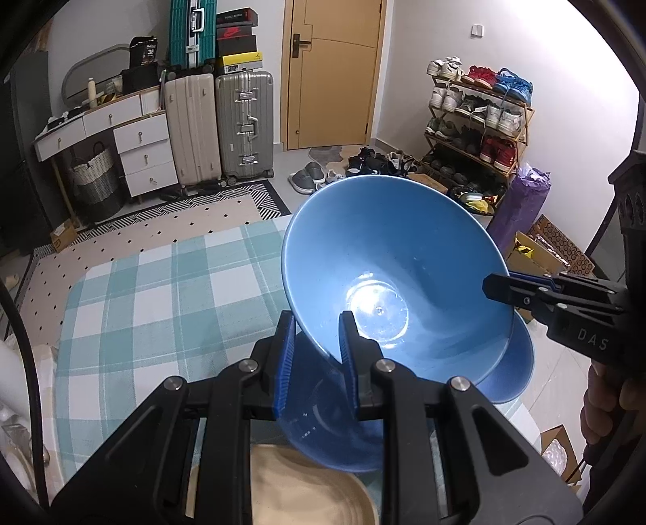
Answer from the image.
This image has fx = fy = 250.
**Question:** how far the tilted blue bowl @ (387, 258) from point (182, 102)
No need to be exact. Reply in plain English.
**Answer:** I'd say 1710 millimeters.

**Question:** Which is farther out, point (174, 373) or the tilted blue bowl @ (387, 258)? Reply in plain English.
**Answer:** Probably point (174, 373).

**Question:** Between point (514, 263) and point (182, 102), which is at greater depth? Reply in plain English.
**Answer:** Farther: point (182, 102)

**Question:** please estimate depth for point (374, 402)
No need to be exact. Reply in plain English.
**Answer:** Maybe 64 millimeters.

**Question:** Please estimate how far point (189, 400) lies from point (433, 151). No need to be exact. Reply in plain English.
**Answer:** I get 2308 millimeters.

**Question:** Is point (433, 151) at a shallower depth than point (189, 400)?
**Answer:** no

